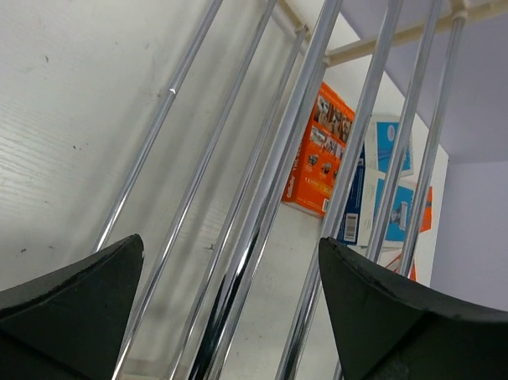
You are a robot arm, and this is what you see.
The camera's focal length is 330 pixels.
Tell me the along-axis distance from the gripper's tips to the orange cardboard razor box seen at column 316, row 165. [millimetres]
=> 242 millimetres
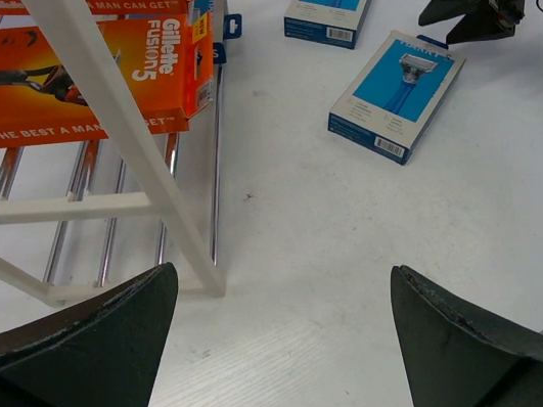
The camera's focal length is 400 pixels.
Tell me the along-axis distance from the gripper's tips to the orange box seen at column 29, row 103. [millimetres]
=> 150 millimetres
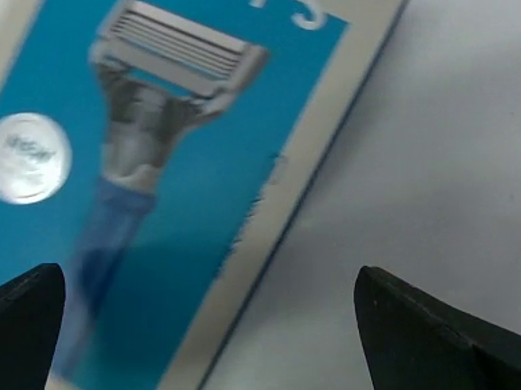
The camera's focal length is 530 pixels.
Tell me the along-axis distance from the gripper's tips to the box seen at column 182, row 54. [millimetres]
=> 48 millimetres
